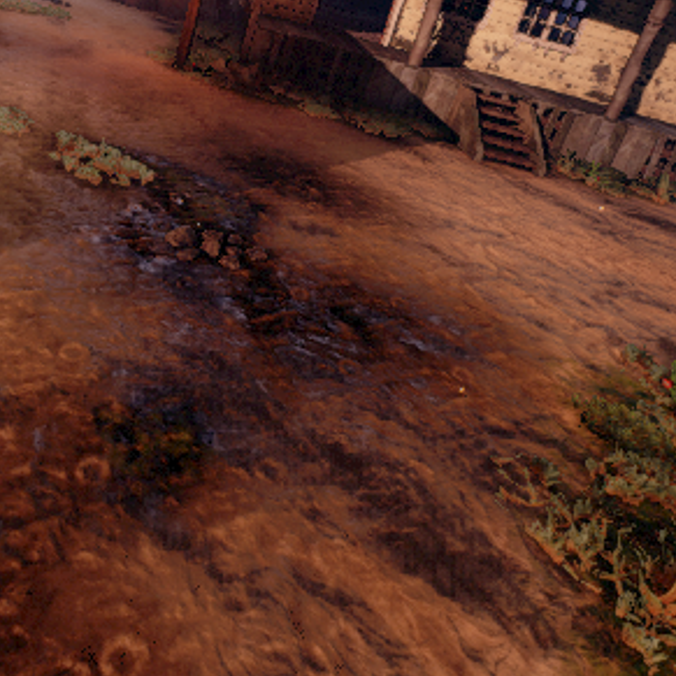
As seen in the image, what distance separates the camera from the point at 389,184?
981 cm

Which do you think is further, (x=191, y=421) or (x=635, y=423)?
(x=635, y=423)

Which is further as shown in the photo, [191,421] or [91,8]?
[91,8]

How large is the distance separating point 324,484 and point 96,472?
1270mm

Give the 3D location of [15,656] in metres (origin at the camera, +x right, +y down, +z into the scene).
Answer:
(-1.24, 1.18, 2.97)

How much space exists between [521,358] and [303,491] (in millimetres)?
3004

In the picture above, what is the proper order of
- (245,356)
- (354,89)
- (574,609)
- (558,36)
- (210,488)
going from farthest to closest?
(558,36), (354,89), (245,356), (574,609), (210,488)

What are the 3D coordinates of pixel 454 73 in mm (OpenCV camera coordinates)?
(2225, -5082, 14028)

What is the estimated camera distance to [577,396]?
6.26 meters

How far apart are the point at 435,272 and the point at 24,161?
4211 mm

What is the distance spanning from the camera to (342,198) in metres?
8.76

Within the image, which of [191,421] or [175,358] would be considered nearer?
[191,421]

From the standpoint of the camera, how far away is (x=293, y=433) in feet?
15.5

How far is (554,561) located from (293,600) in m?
1.64

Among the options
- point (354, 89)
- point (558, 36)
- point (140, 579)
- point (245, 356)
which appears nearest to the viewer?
point (140, 579)

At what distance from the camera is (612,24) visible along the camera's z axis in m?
15.3

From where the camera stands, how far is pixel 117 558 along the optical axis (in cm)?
348

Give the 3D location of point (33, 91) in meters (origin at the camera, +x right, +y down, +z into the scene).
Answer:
(-3.82, -3.05, 8.53)

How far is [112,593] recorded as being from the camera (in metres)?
3.35

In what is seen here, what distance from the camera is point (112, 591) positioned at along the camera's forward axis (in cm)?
336

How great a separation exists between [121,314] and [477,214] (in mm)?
5968

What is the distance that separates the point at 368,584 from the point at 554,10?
46.6ft

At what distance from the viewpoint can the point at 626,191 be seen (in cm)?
1353
